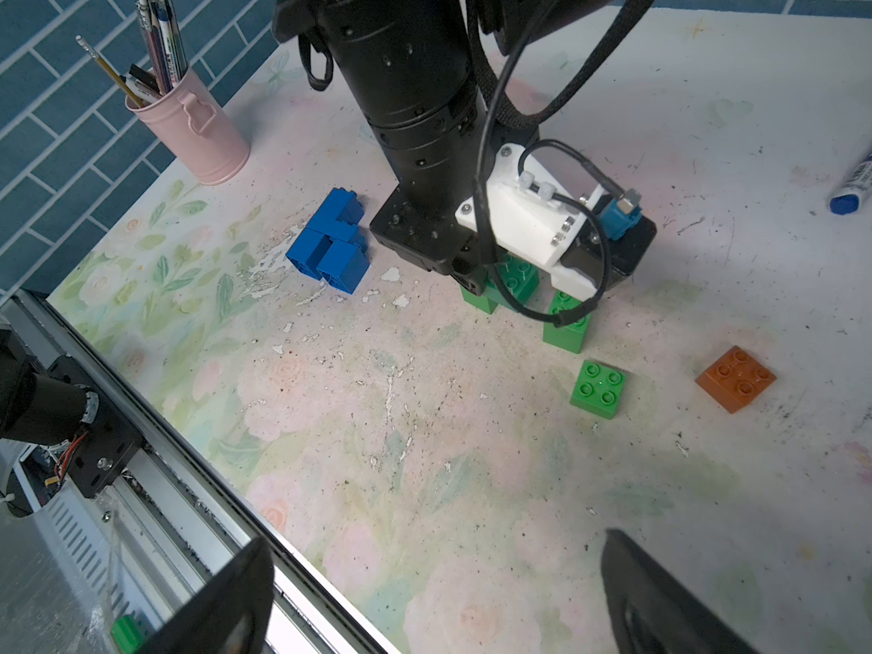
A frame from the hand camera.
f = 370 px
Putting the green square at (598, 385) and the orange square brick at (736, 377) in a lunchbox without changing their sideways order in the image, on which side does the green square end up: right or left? left
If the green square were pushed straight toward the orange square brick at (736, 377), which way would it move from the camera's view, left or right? right
